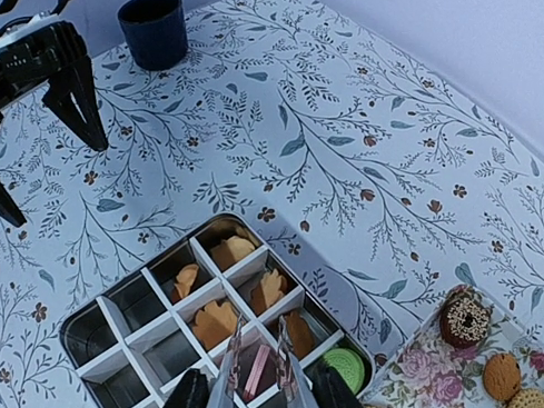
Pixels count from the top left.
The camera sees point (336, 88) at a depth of 46.6 cm.
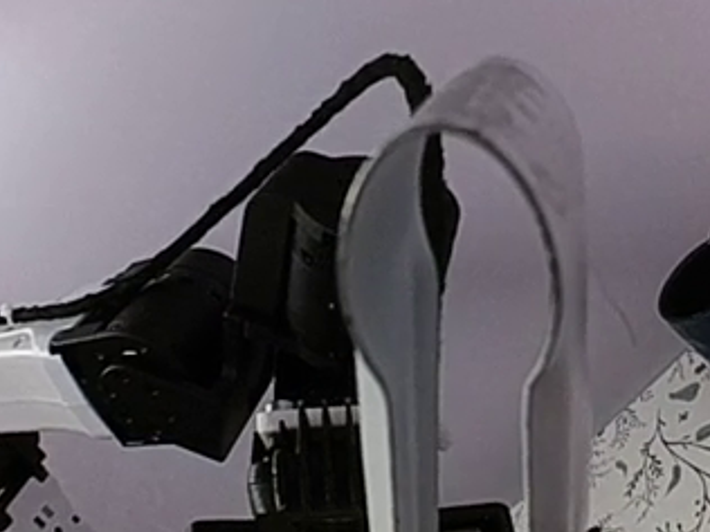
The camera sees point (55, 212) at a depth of 66.2 cm.
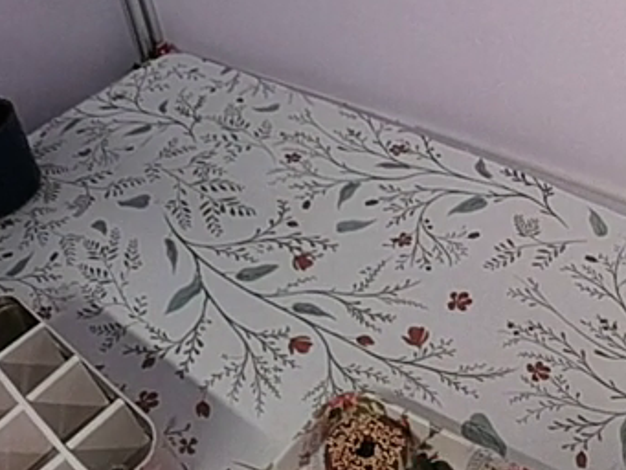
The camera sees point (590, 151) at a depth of 46.1 cm.
